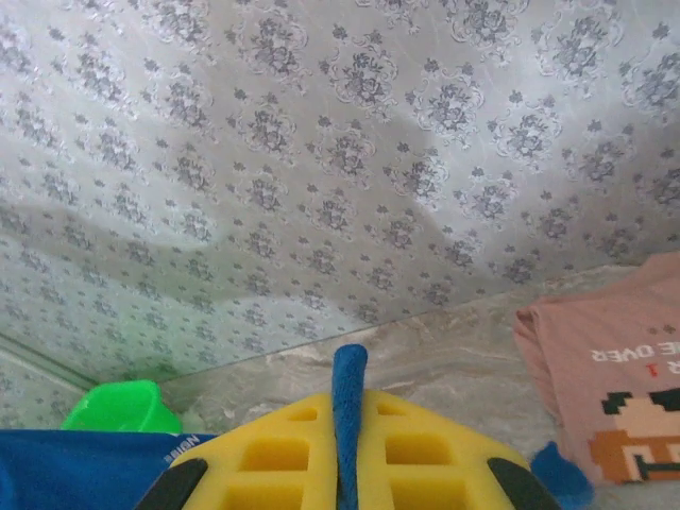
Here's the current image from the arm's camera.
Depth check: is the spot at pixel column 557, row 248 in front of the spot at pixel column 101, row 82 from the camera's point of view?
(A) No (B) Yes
(A)

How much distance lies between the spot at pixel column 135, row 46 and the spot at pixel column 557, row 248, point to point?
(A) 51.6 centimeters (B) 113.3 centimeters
(A)

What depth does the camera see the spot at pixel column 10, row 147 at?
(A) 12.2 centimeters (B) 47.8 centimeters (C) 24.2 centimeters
(B)

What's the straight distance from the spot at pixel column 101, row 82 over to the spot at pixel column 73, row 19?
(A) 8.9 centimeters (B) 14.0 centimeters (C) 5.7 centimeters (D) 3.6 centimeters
(C)

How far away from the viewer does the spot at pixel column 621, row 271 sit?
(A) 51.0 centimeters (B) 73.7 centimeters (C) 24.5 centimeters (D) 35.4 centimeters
(A)

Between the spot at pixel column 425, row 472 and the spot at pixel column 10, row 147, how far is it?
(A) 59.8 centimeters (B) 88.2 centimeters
(A)

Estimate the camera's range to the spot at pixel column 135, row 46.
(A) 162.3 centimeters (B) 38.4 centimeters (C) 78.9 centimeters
(B)

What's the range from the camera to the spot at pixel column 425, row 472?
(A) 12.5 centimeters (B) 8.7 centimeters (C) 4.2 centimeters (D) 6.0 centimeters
(D)

